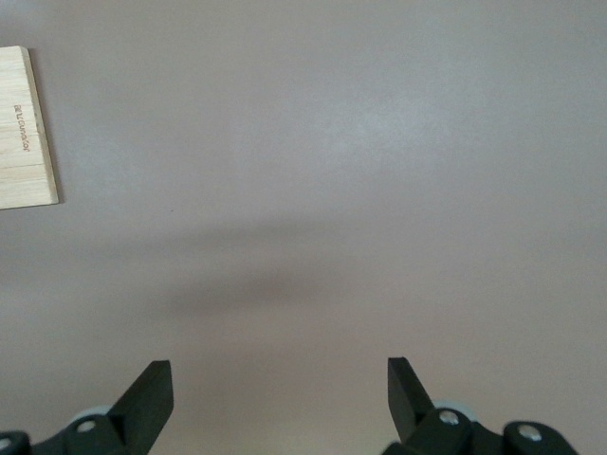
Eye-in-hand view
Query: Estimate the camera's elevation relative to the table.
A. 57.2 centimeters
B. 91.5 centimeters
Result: A
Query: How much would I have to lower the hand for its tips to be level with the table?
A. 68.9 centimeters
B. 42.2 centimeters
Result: B
